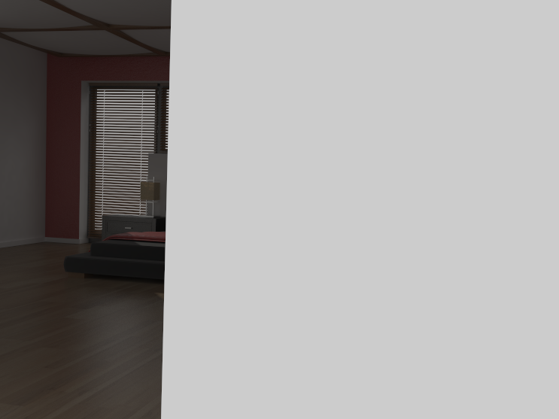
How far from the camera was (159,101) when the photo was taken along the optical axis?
338 inches

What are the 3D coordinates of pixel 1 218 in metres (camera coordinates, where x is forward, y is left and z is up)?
(7.92, 3.31, -0.11)

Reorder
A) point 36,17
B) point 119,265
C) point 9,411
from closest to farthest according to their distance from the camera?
point 9,411 → point 119,265 → point 36,17

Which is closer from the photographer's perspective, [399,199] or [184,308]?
[399,199]

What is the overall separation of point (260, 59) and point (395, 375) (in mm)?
723

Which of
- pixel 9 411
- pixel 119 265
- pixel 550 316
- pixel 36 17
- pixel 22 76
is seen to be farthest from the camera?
pixel 22 76

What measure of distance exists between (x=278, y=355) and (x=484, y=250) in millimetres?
485

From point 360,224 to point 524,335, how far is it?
0.39m

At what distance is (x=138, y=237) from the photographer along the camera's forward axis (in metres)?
6.25

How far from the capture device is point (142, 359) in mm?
3347

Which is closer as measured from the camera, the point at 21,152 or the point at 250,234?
the point at 250,234

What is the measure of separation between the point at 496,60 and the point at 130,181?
7.73 metres

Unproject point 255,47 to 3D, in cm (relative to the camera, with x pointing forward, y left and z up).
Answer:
(143, 5, 34)

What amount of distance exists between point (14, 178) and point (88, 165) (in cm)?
102

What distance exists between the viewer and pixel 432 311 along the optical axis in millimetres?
1356

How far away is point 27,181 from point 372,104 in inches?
306

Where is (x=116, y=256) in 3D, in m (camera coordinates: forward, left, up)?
(5.93, 1.45, -0.42)

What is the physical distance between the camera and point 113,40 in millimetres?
7238

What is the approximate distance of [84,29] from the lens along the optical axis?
266 inches

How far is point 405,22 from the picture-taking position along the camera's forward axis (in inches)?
53.2

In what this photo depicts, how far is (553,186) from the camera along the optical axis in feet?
4.24

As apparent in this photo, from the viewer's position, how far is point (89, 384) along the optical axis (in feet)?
9.61

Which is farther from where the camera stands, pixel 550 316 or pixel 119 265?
pixel 119 265
